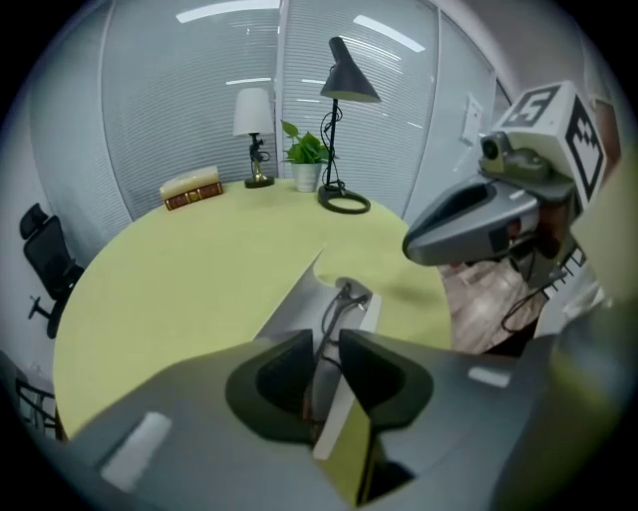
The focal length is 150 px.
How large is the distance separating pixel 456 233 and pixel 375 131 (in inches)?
41.48

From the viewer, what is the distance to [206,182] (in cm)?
43.5

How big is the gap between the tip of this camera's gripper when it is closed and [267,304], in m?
0.093

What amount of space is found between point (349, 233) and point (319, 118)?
81.5 cm

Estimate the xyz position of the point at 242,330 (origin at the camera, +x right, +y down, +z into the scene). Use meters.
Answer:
(-0.085, 0.082, 0.141)

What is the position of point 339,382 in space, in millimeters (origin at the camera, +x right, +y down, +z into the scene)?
(15, 109, 104)

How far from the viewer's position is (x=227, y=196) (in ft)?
1.558

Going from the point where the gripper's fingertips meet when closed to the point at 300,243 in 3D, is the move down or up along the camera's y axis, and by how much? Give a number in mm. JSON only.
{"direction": "up", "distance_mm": 74}

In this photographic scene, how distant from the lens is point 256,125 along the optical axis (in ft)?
1.336

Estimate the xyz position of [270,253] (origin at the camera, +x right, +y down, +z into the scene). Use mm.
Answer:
(-84, -3, 241)

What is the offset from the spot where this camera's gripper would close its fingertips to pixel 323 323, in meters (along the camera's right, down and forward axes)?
(-0.006, 0.018, 0.037)

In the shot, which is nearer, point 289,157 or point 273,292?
point 273,292

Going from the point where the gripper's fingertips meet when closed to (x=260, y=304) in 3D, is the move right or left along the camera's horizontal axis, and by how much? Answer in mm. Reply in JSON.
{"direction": "left", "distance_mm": 81}

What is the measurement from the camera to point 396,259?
240 mm

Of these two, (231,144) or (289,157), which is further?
(231,144)

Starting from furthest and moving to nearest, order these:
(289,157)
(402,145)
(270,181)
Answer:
1. (402,145)
2. (270,181)
3. (289,157)

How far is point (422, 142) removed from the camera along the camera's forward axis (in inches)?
33.77

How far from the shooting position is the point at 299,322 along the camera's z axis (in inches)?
5.77

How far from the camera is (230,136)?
1.931 ft

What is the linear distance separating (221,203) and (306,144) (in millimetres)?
325

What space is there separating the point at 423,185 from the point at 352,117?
0.821 metres

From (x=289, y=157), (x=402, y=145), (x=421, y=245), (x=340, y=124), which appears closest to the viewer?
(x=421, y=245)

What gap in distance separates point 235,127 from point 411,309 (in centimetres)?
71.4

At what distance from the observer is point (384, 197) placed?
1.109 m

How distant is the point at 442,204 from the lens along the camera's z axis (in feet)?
0.364

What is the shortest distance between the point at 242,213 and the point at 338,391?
0.411 meters

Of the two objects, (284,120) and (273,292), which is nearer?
(273,292)
